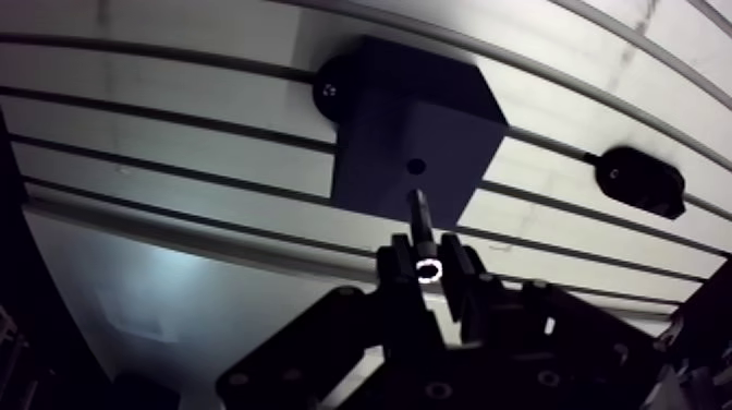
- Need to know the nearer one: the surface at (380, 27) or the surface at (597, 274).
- the surface at (380, 27)
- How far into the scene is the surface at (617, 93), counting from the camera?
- 9.5 inches
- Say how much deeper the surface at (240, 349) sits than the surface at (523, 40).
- 10.0 inches
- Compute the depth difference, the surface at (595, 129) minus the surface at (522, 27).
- 1.7 inches
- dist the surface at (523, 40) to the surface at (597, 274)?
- 10.8 inches
